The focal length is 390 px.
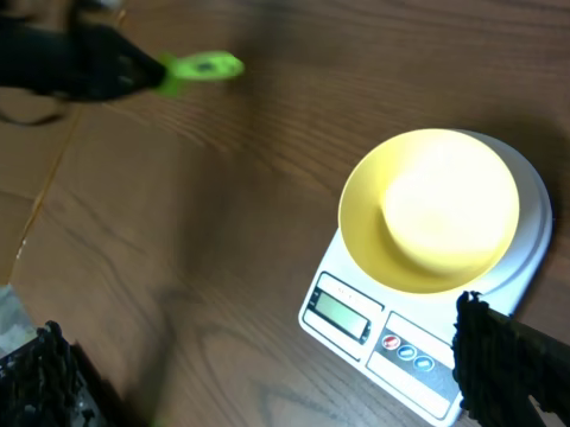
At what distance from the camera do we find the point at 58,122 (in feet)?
2.604

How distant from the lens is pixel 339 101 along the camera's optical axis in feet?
1.442

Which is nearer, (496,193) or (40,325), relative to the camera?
(496,193)

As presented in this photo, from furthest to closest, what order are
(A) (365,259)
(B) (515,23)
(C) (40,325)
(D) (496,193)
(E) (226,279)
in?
(C) (40,325)
(E) (226,279)
(B) (515,23)
(A) (365,259)
(D) (496,193)

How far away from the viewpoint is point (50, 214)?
778mm

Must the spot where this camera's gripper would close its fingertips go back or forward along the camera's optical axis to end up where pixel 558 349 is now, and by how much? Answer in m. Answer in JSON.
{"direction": "back", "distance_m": 0.022}

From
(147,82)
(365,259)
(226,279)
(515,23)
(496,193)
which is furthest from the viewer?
(226,279)

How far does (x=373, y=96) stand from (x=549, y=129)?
0.160m

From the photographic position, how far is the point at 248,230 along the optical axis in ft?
1.529

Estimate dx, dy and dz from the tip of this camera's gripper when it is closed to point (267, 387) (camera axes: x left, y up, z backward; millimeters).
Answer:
(9, -147, -306)

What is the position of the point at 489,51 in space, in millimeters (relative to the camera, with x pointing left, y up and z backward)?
(-184, 147, -363)

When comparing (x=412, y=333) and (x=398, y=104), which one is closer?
(x=412, y=333)

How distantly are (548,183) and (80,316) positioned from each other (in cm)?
66.2

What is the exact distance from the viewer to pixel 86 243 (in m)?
0.668

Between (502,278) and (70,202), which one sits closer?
(502,278)

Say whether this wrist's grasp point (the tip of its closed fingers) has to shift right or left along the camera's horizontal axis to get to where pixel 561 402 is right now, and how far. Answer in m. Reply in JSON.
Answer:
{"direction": "right", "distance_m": 0.055}

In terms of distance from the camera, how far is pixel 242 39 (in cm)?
56.0

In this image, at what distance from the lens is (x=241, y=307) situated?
44.4 centimetres

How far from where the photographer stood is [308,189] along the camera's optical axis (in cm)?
43.4

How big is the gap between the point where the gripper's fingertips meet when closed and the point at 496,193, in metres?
0.238

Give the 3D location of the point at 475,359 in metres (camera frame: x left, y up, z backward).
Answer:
(-0.043, -0.033, -0.091)

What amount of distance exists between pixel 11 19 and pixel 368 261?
0.360 metres

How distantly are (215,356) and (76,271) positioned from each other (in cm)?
37.2

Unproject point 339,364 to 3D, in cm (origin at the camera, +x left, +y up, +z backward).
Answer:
(-5.0, -14.2, -36.7)

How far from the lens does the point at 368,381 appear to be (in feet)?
1.143

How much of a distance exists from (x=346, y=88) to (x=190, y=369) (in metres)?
0.380

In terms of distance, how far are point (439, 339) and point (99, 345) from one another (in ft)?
1.642
